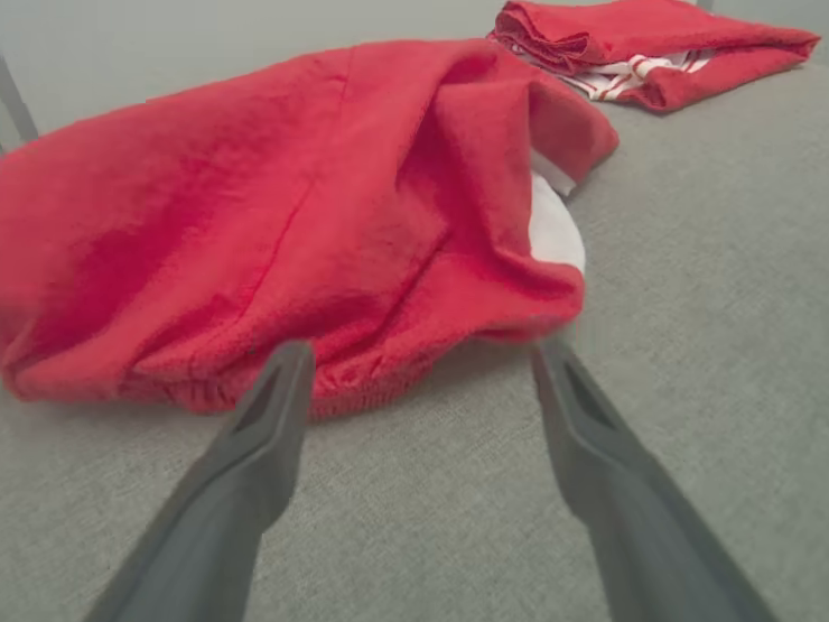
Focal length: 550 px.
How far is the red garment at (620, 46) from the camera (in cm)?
41.5
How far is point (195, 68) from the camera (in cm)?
63.4
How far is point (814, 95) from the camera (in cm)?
37.0
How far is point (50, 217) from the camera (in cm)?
16.6
